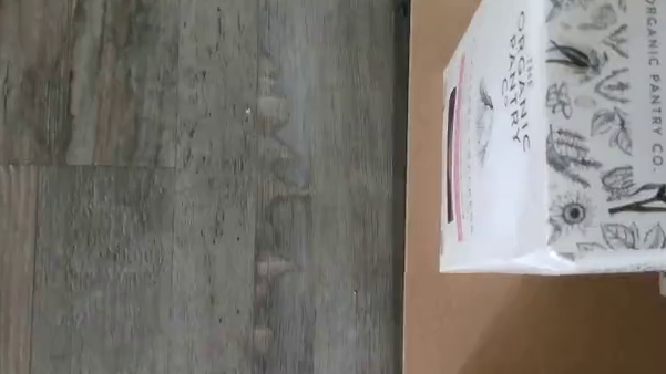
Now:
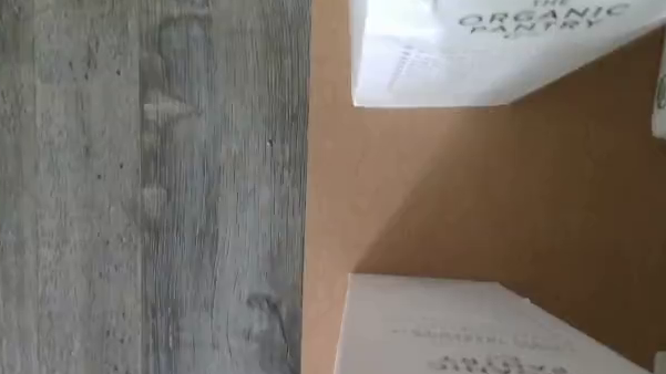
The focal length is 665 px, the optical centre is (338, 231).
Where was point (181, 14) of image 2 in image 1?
[288, 194]
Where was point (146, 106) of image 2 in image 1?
[259, 264]
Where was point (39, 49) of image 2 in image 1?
[177, 221]
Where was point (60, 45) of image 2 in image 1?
[194, 218]
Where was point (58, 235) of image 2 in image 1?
[184, 368]
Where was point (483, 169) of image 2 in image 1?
[538, 320]
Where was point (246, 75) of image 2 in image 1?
[337, 240]
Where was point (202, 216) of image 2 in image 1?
[301, 351]
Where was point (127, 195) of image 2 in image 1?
[242, 335]
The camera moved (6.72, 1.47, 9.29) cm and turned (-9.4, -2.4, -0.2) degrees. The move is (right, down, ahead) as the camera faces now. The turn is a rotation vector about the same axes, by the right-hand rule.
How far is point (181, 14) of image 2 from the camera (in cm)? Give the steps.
Same point in image 1: (288, 194)
Lens distortion: small
Without the rotation = (288, 194) rotated by (9.4, 2.4, 0.2) degrees = (316, 83)
Disparity in x = 316 - 181 = 135 px
Pixels from centre = 316 - 338 = -22 px
Depth = (focal length × move right - pixels from centre × move ahead) / disparity = (665 × 6.72 - (-22) × 9.29) / 135 = (4468.8 - (-204.38)) / 135 = 4673.18 / 135 = 34.6 cm
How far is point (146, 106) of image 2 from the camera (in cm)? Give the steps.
Same point in image 1: (259, 264)
Lens distortion: small
Without the rotation = (259, 264) rotated by (9.4, 2.4, 0.2) degrees = (287, 154)
Disparity in x = 287 - 146 = 141 px
Pixels from centre = 287 - 338 = -51 px
Depth = (focal length × move right - pixels from centre × move ahead) / disparity = (665 × 6.72 - (-51) × 9.29) / 141 = (4468.8 - (-473.79)) / 141 = 4942.59 / 141 = 35.1 cm
